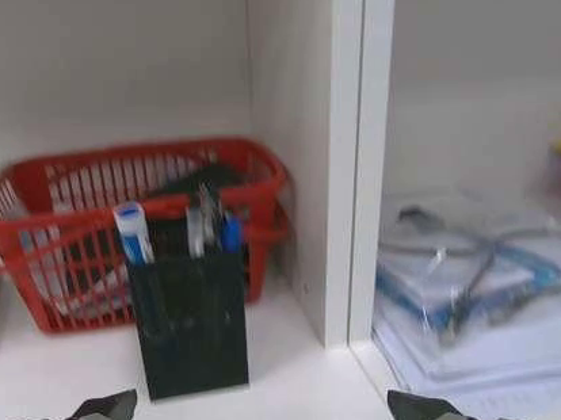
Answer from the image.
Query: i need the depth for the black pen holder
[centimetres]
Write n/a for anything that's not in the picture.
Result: 34.5 cm
